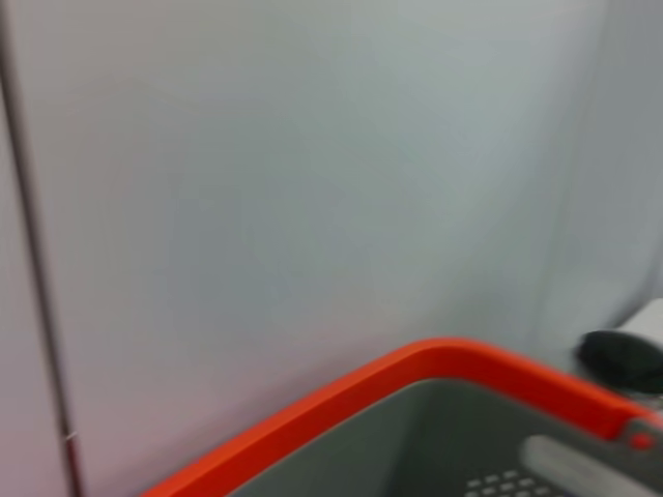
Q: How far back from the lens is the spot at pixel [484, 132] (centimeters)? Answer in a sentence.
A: The depth at the spot at pixel [484, 132] is 39.1 centimetres.
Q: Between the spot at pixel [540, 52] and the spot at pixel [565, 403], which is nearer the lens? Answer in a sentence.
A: For the spot at pixel [565, 403] versus the spot at pixel [540, 52], closer to the camera is the spot at pixel [565, 403].
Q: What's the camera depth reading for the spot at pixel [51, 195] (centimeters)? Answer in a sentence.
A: As far as I can tell, the spot at pixel [51, 195] is 21.3 centimetres from the camera.
